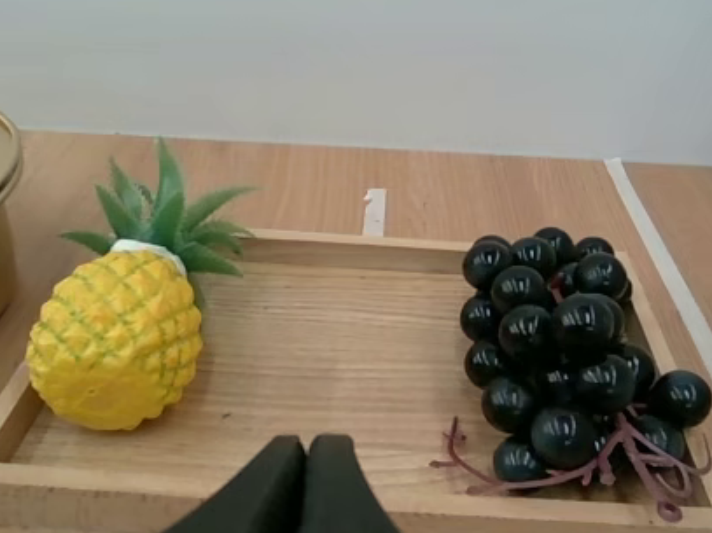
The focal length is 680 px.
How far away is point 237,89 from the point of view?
46.2 centimetres

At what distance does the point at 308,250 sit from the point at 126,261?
108mm

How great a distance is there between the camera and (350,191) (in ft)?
1.41

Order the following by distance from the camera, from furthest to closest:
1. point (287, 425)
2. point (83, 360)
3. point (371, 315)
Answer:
point (371, 315)
point (287, 425)
point (83, 360)

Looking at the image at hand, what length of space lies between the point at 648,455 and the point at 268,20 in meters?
0.34

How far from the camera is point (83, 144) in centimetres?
47.4

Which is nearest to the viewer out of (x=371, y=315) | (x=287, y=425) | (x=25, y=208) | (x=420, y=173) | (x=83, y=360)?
(x=83, y=360)

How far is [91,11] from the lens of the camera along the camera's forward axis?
1.441 ft

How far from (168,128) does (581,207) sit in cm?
28.5

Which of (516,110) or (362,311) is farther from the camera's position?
(516,110)

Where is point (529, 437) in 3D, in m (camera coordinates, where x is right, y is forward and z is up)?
(0.059, 0.226, -0.058)

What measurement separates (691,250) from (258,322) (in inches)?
9.80

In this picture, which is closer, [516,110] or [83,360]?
[83,360]

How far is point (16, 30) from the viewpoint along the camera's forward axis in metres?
0.45

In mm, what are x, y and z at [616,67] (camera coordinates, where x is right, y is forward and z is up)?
(169, 432, 129)

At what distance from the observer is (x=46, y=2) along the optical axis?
17.24 inches

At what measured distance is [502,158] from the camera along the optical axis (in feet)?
1.54

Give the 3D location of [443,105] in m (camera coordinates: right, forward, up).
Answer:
(0.059, 0.456, 0.108)

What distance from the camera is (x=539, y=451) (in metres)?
0.21

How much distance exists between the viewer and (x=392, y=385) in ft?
0.92

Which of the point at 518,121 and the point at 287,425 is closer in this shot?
the point at 287,425

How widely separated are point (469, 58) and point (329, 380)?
25.3 centimetres

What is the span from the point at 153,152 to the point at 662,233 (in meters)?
0.33
